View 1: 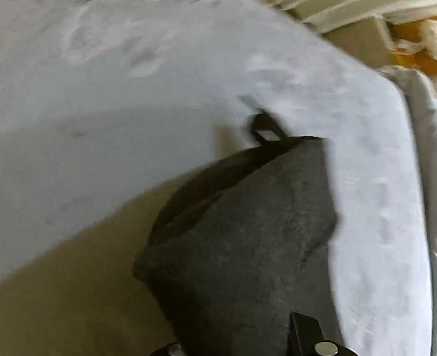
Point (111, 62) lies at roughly 13 centimetres from the camera.
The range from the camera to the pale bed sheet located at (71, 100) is 12 centimetres.
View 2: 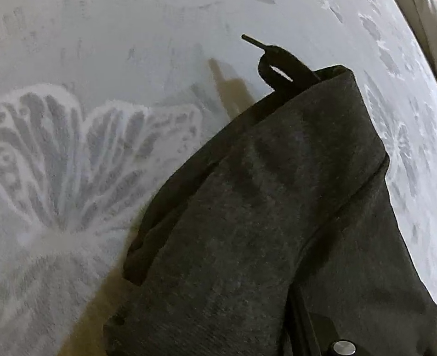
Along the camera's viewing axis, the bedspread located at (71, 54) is 10 centimetres out.
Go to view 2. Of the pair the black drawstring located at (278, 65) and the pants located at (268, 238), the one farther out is the black drawstring.
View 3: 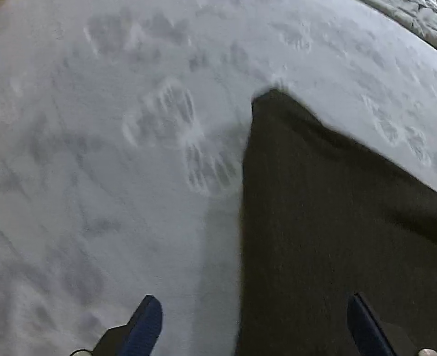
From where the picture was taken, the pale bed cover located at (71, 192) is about 16 centimetres away.
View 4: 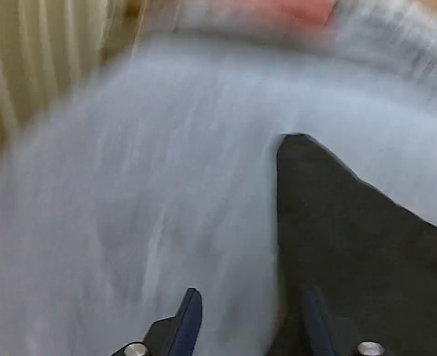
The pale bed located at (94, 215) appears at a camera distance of 29 centimetres.
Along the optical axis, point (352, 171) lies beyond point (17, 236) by 16 centimetres.
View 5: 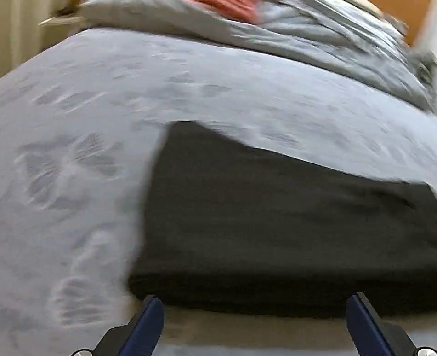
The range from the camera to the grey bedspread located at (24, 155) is 28 centimetres.
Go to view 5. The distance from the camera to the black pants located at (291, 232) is 21 centimetres.
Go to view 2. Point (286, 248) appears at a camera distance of 10 centimetres.
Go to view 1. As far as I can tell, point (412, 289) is 54 centimetres from the camera.
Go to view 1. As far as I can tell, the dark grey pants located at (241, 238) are 9 centimetres from the camera.
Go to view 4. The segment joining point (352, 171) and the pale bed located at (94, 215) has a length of 38 centimetres.
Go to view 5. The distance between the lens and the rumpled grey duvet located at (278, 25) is 111 centimetres.
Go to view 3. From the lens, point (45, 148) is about 18 centimetres away.
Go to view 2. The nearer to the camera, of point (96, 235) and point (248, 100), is point (96, 235).
